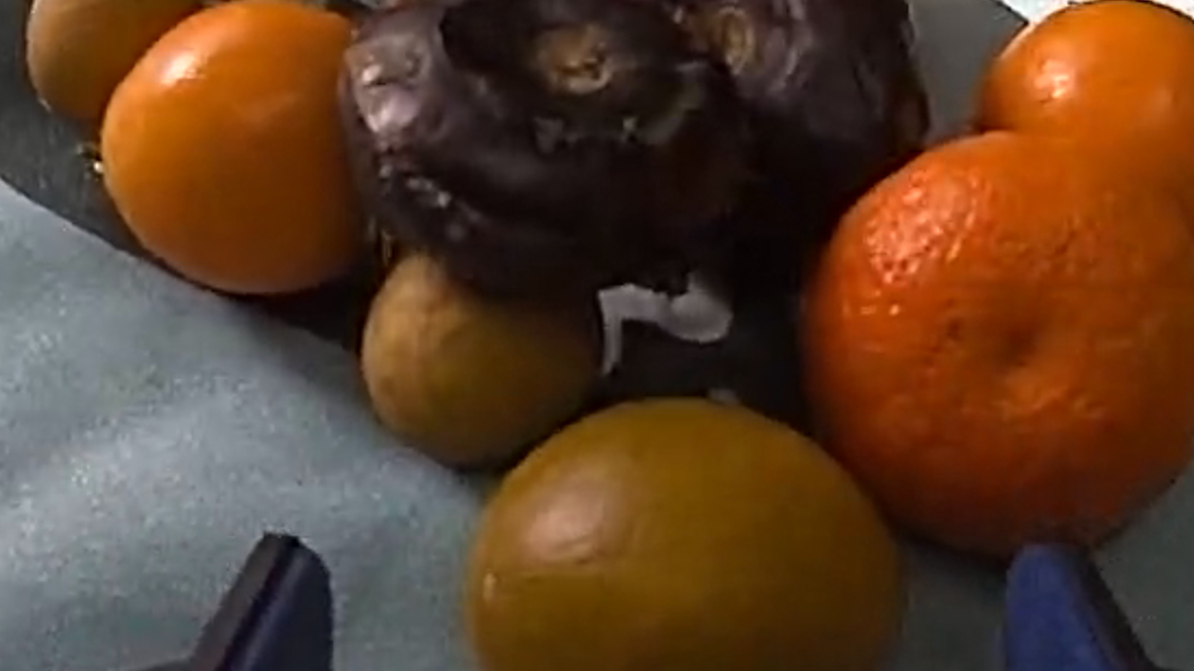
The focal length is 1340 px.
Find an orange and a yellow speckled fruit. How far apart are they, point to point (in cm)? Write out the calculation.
Orange: at (1009, 316), depth ≈ 12.7 cm
Yellow speckled fruit: at (683, 602), depth ≈ 11.0 cm
Difference across the image ≈ 3.9 cm
Depth difference = 12.7 - 11.0 = 1.7 cm
Total distance = sqrt(difference across the image^2 + depth difference^2) = sqrt(3.9^2 + 1.7^2) = 4.3 cm
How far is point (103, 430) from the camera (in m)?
0.150
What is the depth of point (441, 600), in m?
0.140
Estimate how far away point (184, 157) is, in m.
0.147
